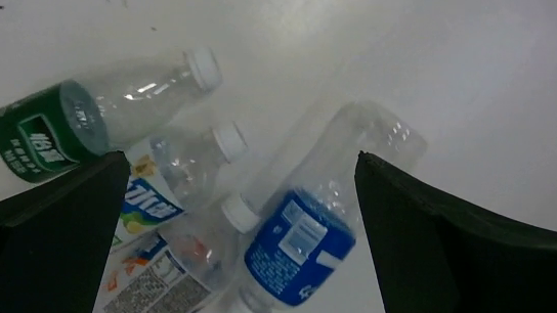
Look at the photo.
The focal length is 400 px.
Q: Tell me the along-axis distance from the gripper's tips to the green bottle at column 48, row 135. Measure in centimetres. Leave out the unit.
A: 8.5
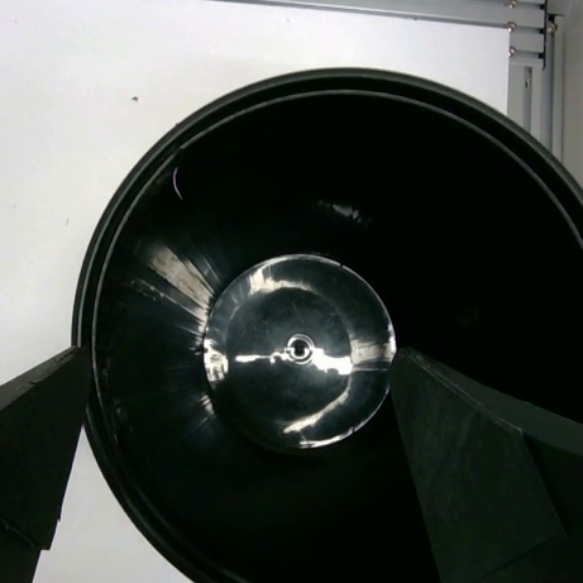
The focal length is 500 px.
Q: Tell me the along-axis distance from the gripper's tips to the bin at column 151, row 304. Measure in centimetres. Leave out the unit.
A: 10.2
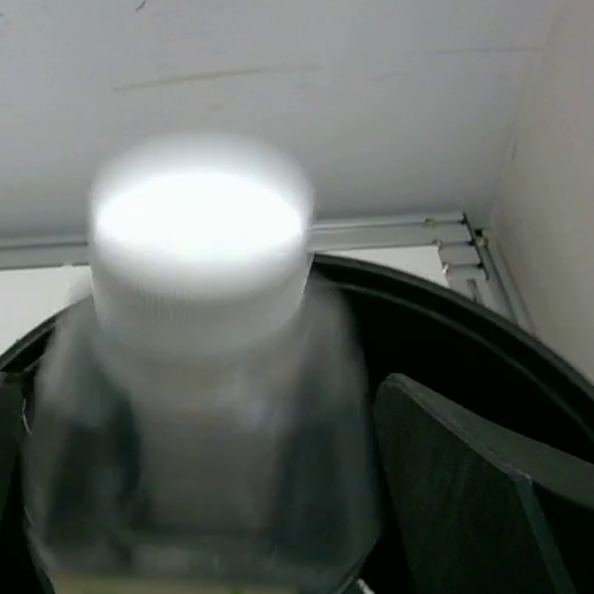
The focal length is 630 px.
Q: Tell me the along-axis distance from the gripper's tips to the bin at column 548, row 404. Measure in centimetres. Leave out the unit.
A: 2.5
